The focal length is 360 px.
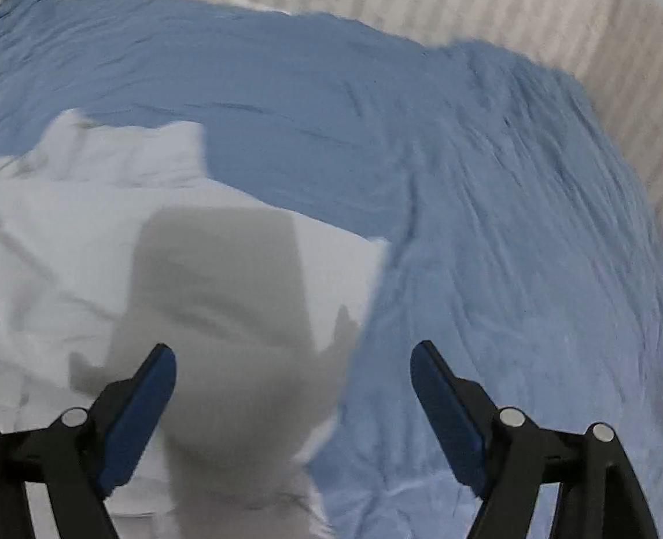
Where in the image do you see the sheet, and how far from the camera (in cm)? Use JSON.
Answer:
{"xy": [493, 244], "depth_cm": 46.1}

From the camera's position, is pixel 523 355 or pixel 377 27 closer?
pixel 523 355

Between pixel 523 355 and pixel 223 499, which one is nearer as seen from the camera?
pixel 223 499

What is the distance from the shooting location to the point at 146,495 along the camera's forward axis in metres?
0.176

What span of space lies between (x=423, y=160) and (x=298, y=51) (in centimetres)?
40.5

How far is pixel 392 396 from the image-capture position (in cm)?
30.7

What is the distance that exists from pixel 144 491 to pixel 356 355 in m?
0.214

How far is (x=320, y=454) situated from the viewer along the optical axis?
263 mm

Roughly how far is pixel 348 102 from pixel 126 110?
0.383 metres

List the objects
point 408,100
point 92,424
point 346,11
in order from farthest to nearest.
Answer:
point 346,11 > point 408,100 > point 92,424

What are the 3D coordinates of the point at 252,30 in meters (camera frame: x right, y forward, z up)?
(-0.179, 0.717, 0.577)

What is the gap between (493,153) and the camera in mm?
627

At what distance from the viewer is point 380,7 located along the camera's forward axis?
88.1cm

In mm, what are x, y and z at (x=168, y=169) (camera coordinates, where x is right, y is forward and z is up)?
(-161, 321, 98)

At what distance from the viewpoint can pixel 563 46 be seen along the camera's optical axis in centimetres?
88.8

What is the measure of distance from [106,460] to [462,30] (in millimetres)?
1268

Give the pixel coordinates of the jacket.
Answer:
(59, 273)

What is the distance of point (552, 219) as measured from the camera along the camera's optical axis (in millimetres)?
553

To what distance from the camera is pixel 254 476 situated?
0.675 feet
